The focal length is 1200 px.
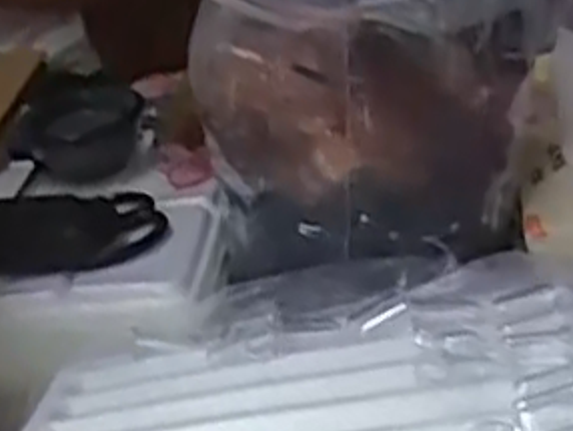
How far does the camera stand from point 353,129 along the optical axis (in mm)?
635

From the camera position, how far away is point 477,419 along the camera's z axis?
512 millimetres

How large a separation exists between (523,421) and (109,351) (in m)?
0.244

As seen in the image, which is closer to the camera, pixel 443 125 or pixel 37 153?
pixel 443 125

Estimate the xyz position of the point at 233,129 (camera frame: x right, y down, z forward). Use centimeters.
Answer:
(-2.9, -4.8, 68.1)

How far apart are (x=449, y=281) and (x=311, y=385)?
11.4cm

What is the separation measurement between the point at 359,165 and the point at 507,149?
3.62 inches

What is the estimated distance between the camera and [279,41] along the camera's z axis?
648 millimetres

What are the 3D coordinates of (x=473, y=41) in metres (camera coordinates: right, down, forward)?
(0.097, -0.090, 0.616)

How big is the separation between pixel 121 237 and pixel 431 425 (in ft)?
0.896

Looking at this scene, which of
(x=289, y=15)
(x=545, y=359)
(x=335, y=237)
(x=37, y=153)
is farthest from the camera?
(x=37, y=153)

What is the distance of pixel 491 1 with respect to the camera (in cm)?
60.5

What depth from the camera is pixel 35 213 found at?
73.5 centimetres

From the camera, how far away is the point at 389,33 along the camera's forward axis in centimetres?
60.1

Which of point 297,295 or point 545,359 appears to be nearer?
point 545,359

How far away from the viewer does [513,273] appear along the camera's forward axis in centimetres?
63.4

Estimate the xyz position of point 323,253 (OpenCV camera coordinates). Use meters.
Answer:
(0.021, 0.022, 0.681)

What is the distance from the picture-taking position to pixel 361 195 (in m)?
0.653

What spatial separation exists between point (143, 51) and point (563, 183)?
869 millimetres

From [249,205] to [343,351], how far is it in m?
0.135

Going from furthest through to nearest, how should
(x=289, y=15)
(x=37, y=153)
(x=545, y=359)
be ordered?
1. (x=37, y=153)
2. (x=289, y=15)
3. (x=545, y=359)

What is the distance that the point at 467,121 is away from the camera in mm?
654

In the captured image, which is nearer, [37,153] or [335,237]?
[335,237]
